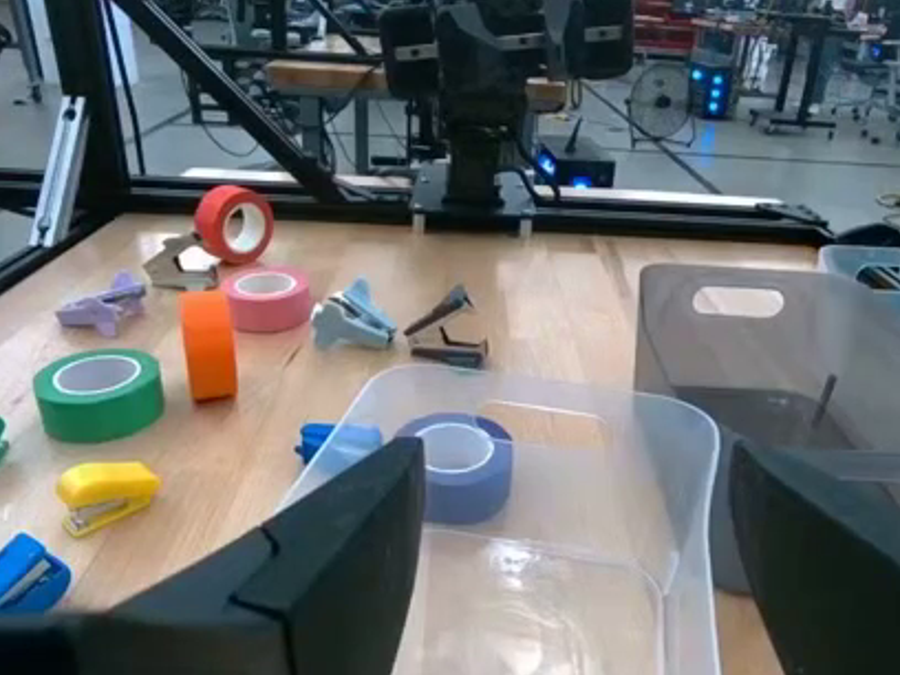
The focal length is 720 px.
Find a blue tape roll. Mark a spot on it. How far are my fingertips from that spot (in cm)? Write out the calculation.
Where the fingertips would meet: pixel (589, 476), depth ≈ 10.9 cm
Blue tape roll: pixel (464, 440), depth ≈ 35.3 cm
Forward = object depth - fingertip depth = 35.3 - 10.9 = 24.4 cm
Right of the fingertips ≈ -3.8 cm
Down from the fingertips ≈ 2.4 cm
Straight-line distance = √(forward² + right² + down²) = √(24.4² + (-3.8)² + 2.4²) = 24.8 cm
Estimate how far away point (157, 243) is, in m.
0.63
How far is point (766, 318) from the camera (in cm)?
44.9
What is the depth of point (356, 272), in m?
0.61
